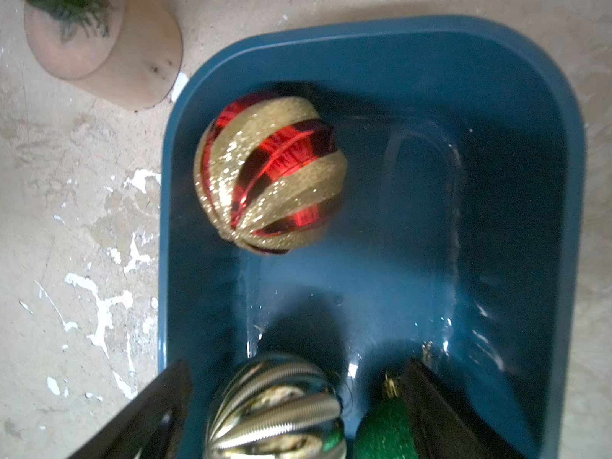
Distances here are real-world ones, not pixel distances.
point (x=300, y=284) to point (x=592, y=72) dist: 19.5 centimetres
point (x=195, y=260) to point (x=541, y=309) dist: 15.7 centimetres
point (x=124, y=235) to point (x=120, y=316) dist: 6.3 centimetres
